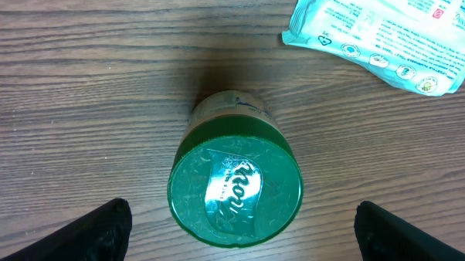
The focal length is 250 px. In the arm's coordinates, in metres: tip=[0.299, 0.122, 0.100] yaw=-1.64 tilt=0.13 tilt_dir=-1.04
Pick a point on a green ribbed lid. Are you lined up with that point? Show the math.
Green ribbed lid: at (235, 188)
Going straight down, the gripper lands at: (240, 180)
Error right in the picture ~ -0.002 m
Error up in the picture ~ -0.004 m
Picture right, in the arm's axes = (cos(yaw), sin(yaw)) = (cos(-1.64), sin(-1.64)) = (-0.069, -0.998)
Picture up, in the arm's axes = (-sin(yaw), cos(yaw)) = (0.998, -0.069)
Move = error right * picture right + error up * picture up = -0.002 * (-0.069, -0.998) + (-0.004) * (0.998, -0.069) = (-0.004, 0.002) m
Goal = tip + move = (0.299, 0.122) + (-0.004, 0.002) = (0.295, 0.124) m
Length of the move = sqrt((-0.004)**2 + 0.002**2) = 0.004 m
Lined up (within 0.02 m)? 0.004 < 0.02, so yes
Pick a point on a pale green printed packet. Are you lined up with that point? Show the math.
Pale green printed packet: at (411, 29)
Going straight down, the gripper lands at: (240, 180)
Error right in the picture ~ 0.113 m
Error up in the picture ~ 0.066 m
Picture right, in the arm's axes = (cos(yaw), sin(yaw)) = (cos(-1.64), sin(-1.64)) = (-0.069, -0.998)
Picture up, in the arm's axes = (-sin(yaw), cos(yaw)) = (0.998, -0.069)
Move = error right * picture right + error up * picture up = 0.113 * (-0.069, -0.998) + 0.066 * (0.998, -0.069) = (0.058, -0.117) m
Goal = tip + move = (0.299, 0.122) + (0.058, -0.117) = (0.357, 0.005) m
Length of the move = sqrt(0.058**2 + (-0.117)**2) = 0.131 m
Lined up (within 0.02 m)? 0.131 >= 0.02, so no
